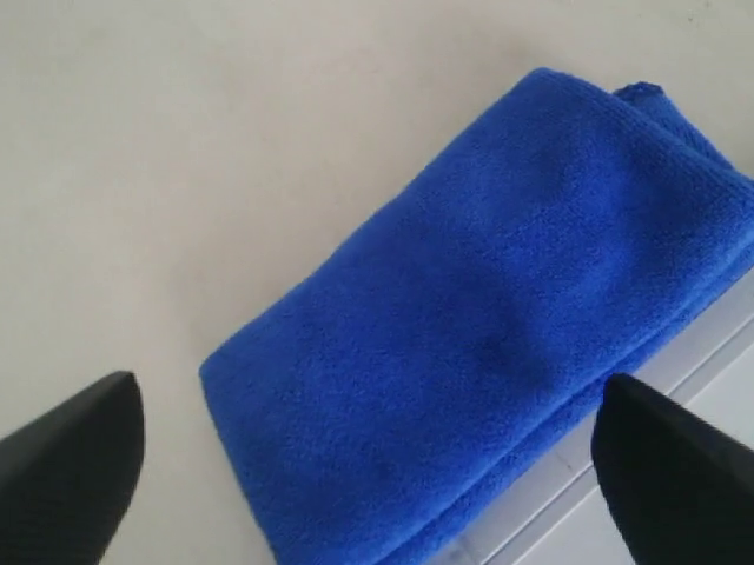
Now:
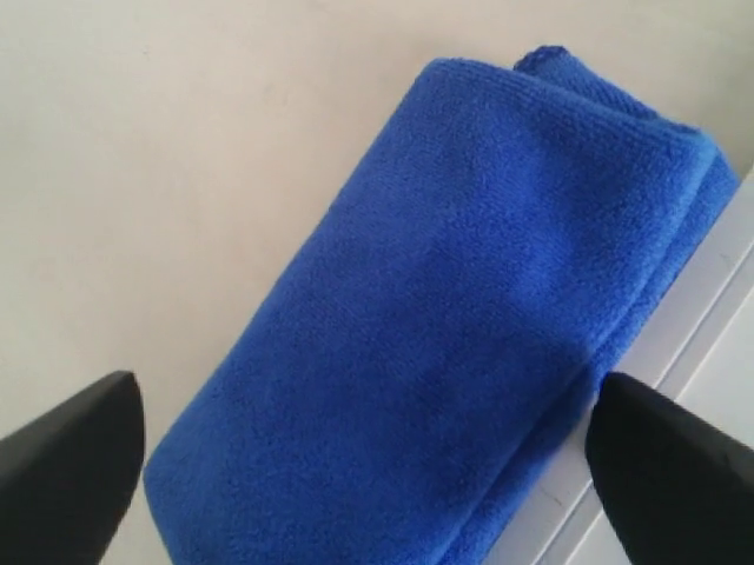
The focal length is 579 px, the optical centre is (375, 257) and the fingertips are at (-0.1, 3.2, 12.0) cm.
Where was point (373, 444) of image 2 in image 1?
[429, 386]
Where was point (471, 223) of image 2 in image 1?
[552, 220]
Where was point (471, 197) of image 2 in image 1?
[557, 198]
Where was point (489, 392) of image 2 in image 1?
[539, 364]
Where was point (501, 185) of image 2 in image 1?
[585, 194]
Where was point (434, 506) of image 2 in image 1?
[474, 447]
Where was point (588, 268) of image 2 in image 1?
[645, 281]
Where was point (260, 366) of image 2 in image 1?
[335, 301]
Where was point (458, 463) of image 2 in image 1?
[502, 416]
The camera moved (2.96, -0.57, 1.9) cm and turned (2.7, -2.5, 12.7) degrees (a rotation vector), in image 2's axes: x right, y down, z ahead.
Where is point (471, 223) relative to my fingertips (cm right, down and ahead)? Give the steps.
Same point in image 1: (552, 220)
Lens distortion: small
Without the rotation = (552, 220) rotated by (-2.7, 2.5, -12.7) degrees = (569, 206)
Disparity in x = 569 − 471 = 98 px
Pixels from centre = 569 − 375 = 194 px
Depth = (focal length × move right − pixels from centre × move ahead) / disparity = (579 × 2.96 − 194 × 1.9) / 98 = (1713.84 − 368.6) / 98 = 1345.24 / 98 = 13.7 cm
Right of the camera = (x − centre x) × depth / focal length = (471 − 375) × 13.7 / 579 = 2.3 cm
Down from the camera = (y − centre y) × depth / focal length = (223 − 257) × 13.7 / 579 = -0.8 cm
Offset = (right, down, depth) − fingertips = (2.3, -0.8, 13.7) − (-0.1, 3.2, 12.0) = (2.4, -4.0, 1.7) cm
Would closing now pinch that exact spot? no
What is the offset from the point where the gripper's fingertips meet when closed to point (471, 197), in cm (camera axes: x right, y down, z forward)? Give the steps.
Same point in image 1: (557, 198)
Lens distortion: small
Without the rotation = (557, 198) rotated by (-2.7, 2.5, -12.7) degrees = (569, 183)
Disparity in x = 569 − 471 = 98 px
Pixels from centre = 569 − 375 = 194 px
Depth = (focal length × move right − pixels from centre × move ahead) / disparity = (579 × 2.96 − 194 × 1.9) / 98 = (1713.84 − 368.6) / 98 = 1345.24 / 98 = 13.7 cm
Right of the camera = (x − centre x) × depth / focal length = (471 − 375) × 13.7 / 579 = 2.3 cm
Down from the camera = (y − centre y) × depth / focal length = (197 − 257) × 13.7 / 579 = -1.4 cm
Offset = (right, down, depth) − fingertips = (2.3, -1.4, 13.7) − (-0.1, 3.2, 12.0) = (2.4, -4.6, 1.7) cm
Would closing now pinch that exact spot? no
